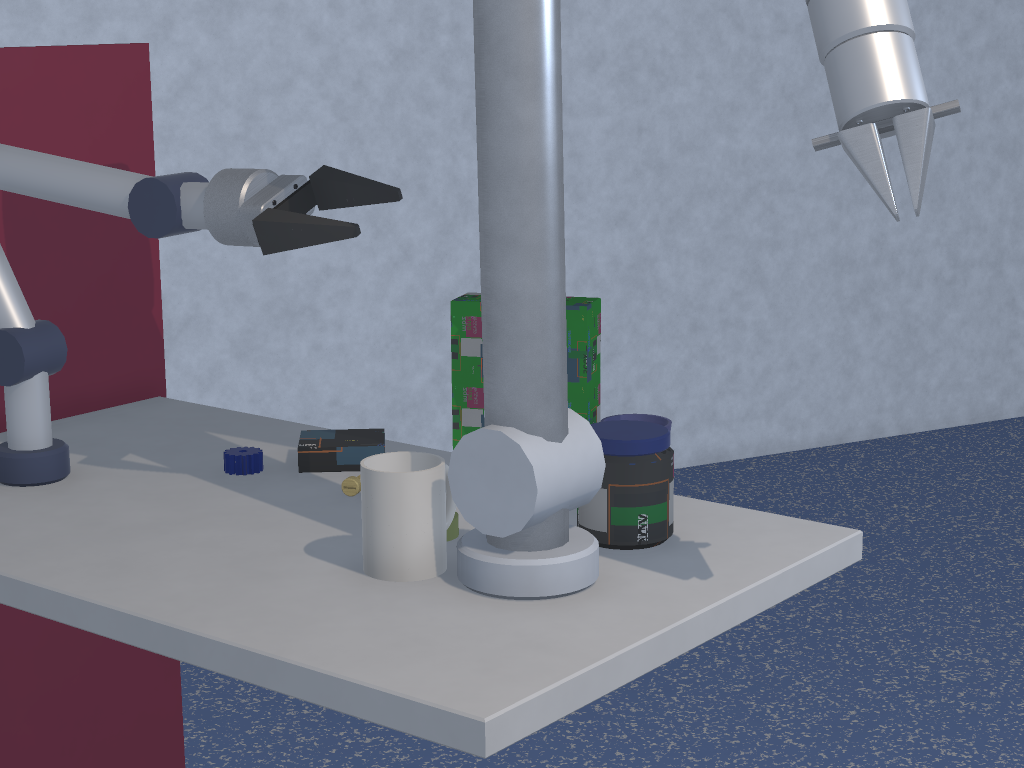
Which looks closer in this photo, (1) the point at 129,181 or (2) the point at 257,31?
(1) the point at 129,181

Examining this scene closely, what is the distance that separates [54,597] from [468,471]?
36.9 cm

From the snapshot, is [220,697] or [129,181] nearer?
[129,181]

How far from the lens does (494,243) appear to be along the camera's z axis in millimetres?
1445

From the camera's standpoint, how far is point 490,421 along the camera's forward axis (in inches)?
58.39

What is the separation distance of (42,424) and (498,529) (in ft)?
1.978

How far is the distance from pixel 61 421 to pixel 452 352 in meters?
0.607

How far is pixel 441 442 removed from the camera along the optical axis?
16.068 ft

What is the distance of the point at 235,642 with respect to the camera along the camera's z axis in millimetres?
1384

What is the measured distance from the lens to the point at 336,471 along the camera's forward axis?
6.169ft

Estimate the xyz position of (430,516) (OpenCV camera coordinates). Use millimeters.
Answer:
(-69, 113, 1522)

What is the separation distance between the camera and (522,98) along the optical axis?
1.414 m

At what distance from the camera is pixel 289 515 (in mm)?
1724

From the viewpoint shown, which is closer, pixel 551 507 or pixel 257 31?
pixel 551 507

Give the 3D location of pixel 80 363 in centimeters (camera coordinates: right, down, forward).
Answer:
(-51.7, -2.5, 214.3)

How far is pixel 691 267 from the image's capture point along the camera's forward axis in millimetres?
5176

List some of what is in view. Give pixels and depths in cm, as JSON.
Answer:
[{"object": "bolt", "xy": [351, 485], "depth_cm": 178.3}, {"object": "gear", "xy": [243, 461], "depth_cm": 186.6}]

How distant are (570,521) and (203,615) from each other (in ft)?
1.307
